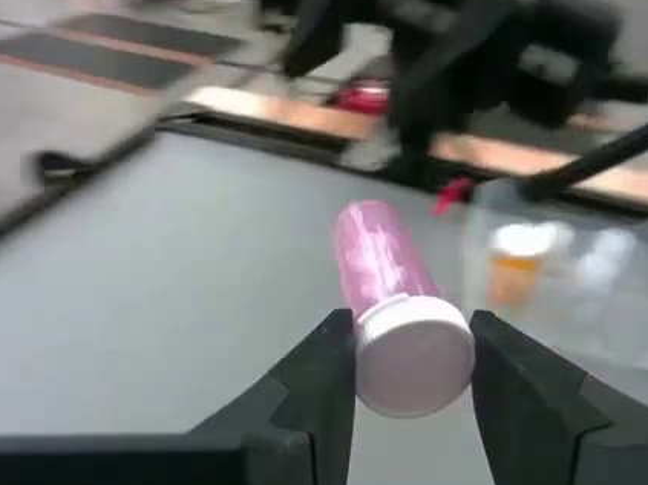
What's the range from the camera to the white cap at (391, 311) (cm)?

10.2 centimeters.

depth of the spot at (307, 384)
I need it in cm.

7.2 centimeters.

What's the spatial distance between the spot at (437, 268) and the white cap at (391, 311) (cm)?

41.8 centimeters.

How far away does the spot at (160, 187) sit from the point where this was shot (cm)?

62.9 centimeters.

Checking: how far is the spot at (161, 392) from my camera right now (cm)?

41.0 centimeters.

